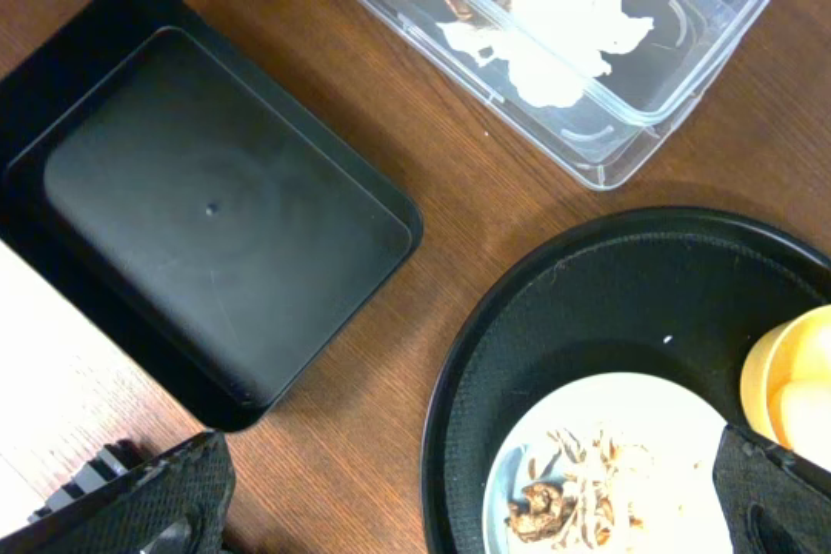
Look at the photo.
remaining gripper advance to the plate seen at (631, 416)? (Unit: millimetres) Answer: 198 millimetres
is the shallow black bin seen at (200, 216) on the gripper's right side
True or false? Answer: false
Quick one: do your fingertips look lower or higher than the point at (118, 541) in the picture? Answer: higher
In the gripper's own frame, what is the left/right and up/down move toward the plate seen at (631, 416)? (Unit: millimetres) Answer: right by 106 millimetres, down by 166 millimetres
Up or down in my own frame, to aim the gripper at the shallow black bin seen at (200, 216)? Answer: down
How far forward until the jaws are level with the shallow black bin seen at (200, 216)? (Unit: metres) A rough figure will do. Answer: 0.26 metres
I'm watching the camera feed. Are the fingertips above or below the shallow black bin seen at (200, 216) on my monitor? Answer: below
